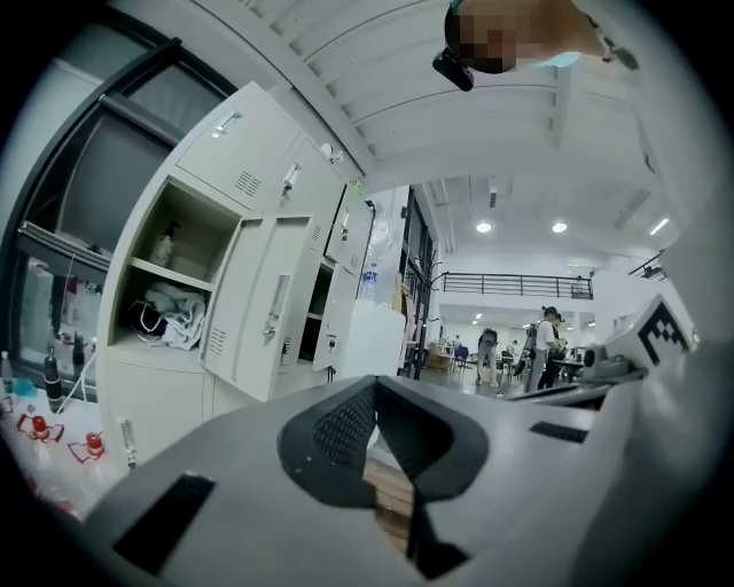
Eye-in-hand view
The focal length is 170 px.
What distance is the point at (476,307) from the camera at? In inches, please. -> 195.4 in.
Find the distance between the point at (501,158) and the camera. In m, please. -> 1.045 m.
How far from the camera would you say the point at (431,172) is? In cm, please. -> 140.9 cm.
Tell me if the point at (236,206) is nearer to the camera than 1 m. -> Yes.
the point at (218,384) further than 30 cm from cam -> Yes.
